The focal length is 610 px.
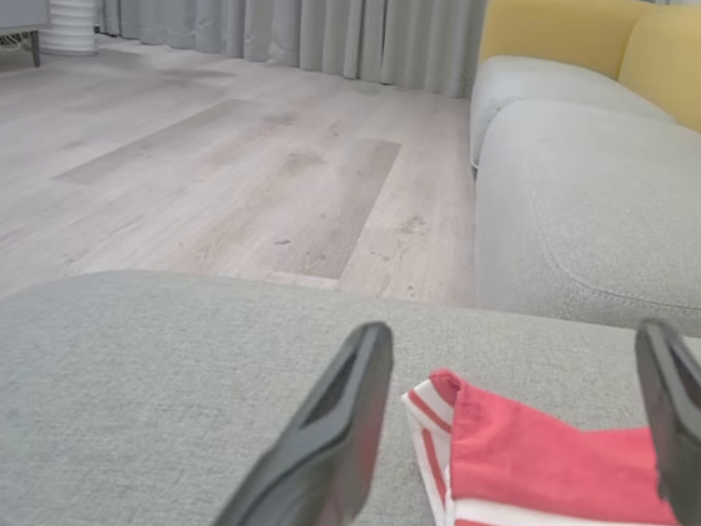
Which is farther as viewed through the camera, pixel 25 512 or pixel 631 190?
pixel 631 190

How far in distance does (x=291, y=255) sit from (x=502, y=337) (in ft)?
3.300

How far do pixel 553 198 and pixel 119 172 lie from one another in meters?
1.288

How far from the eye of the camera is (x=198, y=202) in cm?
158.9

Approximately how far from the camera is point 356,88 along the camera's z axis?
331.9cm

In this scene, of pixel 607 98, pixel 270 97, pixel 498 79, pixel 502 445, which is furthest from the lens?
pixel 270 97

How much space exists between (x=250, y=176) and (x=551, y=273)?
4.357ft

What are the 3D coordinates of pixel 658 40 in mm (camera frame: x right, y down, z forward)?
(1093, -815, 2054)

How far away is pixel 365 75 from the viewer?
3662 mm

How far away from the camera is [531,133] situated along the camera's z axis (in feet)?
3.607

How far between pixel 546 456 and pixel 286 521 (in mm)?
167

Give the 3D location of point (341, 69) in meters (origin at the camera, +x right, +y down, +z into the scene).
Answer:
(-0.035, -1.096, 3.664)

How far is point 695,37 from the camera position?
171.1cm

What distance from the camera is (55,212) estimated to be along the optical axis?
1.449 metres

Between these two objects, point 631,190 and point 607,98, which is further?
point 607,98

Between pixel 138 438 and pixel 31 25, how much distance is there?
2.799 metres

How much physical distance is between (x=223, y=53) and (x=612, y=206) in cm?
339.3

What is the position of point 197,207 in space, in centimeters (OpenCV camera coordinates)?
(-33.9, -12.5, 155.6)

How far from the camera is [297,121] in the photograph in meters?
2.488

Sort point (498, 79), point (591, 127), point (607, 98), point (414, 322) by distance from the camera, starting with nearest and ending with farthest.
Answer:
point (414, 322) → point (591, 127) → point (607, 98) → point (498, 79)

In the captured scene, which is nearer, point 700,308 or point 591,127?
point 700,308

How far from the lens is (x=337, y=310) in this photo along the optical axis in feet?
1.286

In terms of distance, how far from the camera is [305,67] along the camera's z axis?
3.692 metres
